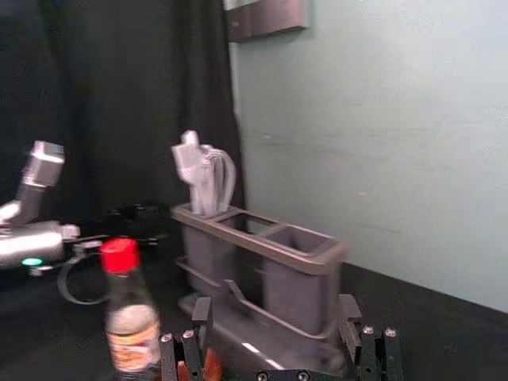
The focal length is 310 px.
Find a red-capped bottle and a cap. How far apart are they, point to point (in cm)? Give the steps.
Red-capped bottle: at (132, 325), depth ≈ 30.6 cm
Cap: at (119, 252), depth ≈ 28.6 cm
Offset in the image plane ≈ 7.6 cm
Depth offset = 30.6 - 28.6 = 2.0 cm
Straight-line distance = √(offset in the image plane² + depth offset²) = √(7.6² + 2.0²) = 7.9 cm
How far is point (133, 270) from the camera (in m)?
0.300
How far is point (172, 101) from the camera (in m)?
0.948
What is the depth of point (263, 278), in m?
0.549
